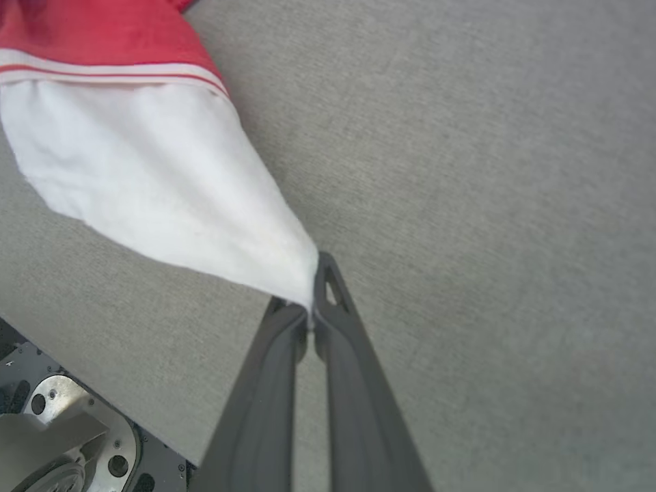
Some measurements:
- Check if the white sleeve @ <145, 171> is closer to camera than the surface at <147, 292>. Answer yes or no.
- Yes.
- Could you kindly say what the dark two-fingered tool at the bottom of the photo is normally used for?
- It is normally used for grasping and holding things.
- The surface at <383, 119> is how far from the camera?
- ~0.183 metres.
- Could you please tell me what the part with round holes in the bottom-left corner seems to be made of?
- It seems to be made of silvery metal.
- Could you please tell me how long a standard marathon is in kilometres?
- About 42.2 kilometres
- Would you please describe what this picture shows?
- A dark two-fingered gripper is pinching the white end of a red and white piece of cloth above a plain grey surface, with part of a metal device in the bottom-left corner.
- Measure the straight-line distance from the white sleeve @ <145, 171> to the surface at <383, 119>.
- ~0.123 metres.
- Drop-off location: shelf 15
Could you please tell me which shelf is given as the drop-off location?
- Shelf 15
